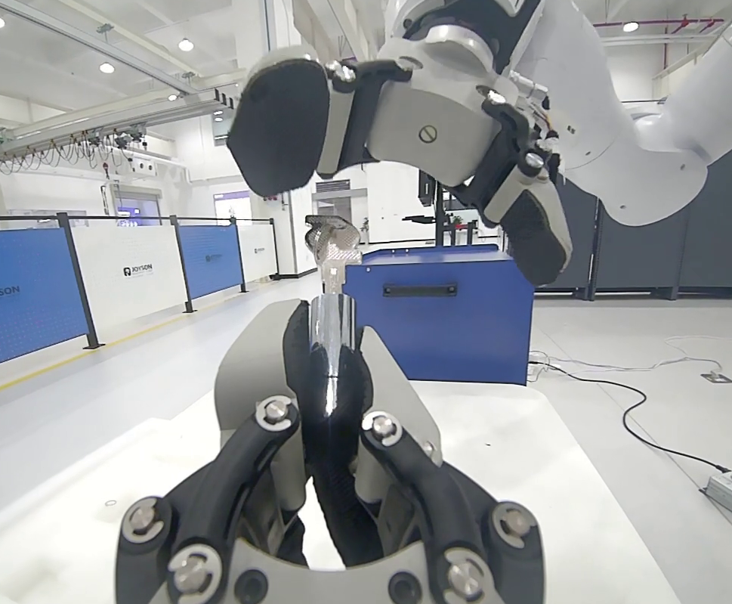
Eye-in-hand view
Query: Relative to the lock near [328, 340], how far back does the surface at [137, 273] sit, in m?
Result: Around 3.468 m.
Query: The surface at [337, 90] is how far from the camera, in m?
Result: Around 0.161 m.
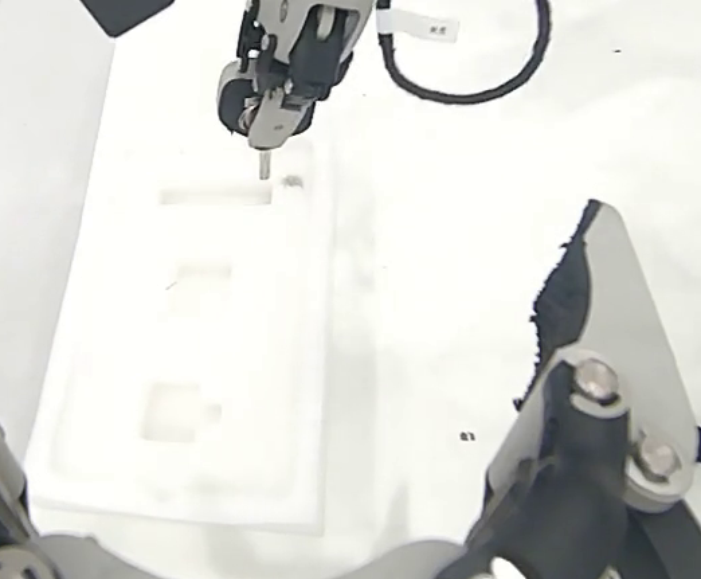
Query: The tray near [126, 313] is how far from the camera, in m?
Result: Around 0.475 m.
